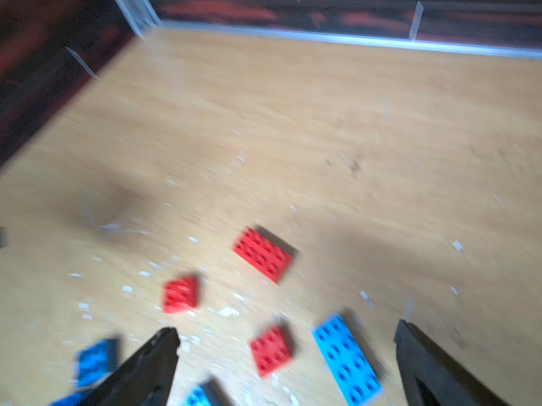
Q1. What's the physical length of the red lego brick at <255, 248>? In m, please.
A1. 0.061 m

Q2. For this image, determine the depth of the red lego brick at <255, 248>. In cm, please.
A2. 26.2 cm

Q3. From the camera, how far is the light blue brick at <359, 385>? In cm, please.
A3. 18.9 cm

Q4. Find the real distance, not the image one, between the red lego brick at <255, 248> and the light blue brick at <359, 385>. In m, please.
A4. 0.149 m

